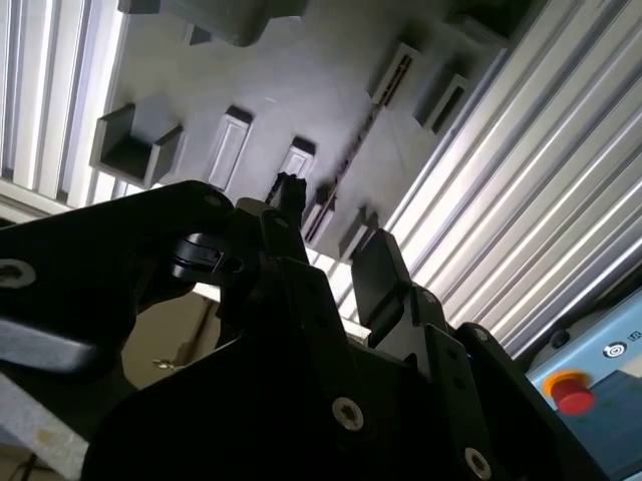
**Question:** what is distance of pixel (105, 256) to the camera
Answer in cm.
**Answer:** 7.4 centimetres

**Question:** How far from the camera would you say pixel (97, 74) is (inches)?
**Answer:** 10.1 inches

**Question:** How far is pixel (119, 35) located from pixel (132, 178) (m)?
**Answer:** 0.089 metres

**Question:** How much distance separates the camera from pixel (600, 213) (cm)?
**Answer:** 29.7 centimetres

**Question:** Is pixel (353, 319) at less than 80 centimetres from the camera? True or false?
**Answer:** true

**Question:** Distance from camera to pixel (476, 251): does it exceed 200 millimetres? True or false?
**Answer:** true

